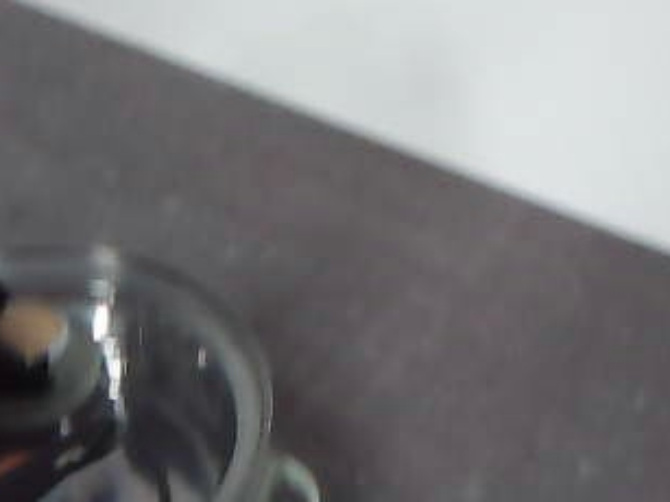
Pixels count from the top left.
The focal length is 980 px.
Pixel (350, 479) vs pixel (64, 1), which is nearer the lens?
Pixel (350, 479), I think.
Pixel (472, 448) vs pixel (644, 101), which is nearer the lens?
Pixel (472, 448), I think.
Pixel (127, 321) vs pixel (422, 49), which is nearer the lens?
Pixel (127, 321), I think.
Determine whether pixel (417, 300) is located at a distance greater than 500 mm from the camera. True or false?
true
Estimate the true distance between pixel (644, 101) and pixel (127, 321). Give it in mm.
The distance is about 463 mm.
